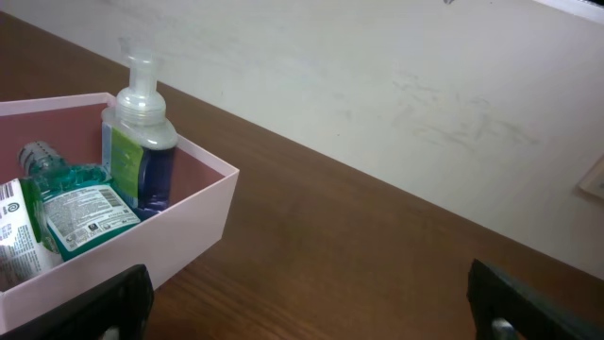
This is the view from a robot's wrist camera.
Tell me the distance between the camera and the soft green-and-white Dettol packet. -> 20 centimetres.
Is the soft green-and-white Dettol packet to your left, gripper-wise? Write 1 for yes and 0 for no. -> 1
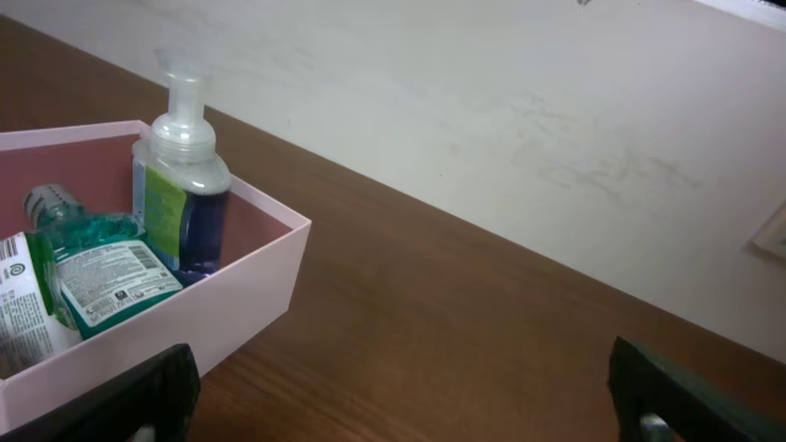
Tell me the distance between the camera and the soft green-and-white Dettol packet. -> 20 centimetres.
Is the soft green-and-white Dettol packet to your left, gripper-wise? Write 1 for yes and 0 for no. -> 1
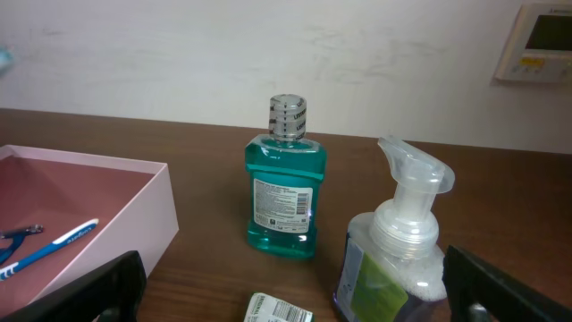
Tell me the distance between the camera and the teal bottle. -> 26 centimetres.
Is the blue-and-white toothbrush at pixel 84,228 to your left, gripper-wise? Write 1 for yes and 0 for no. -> 1
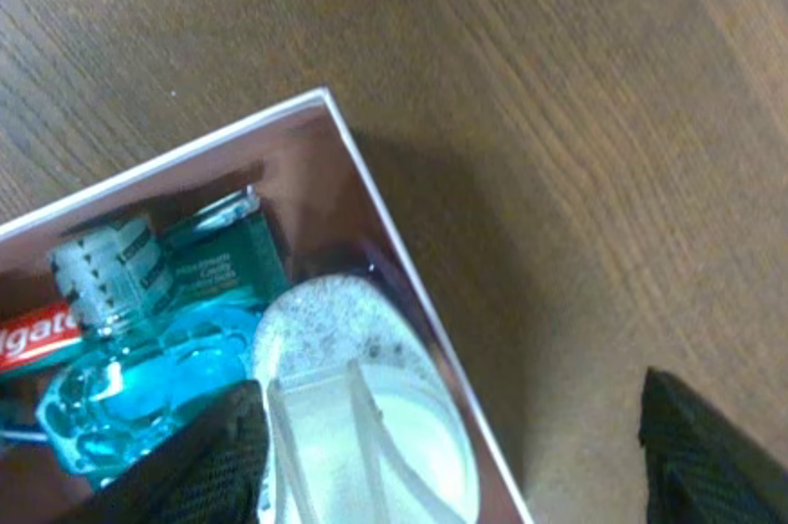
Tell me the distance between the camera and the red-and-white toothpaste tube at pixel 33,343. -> 21 centimetres.
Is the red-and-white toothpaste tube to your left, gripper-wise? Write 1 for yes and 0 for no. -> 1
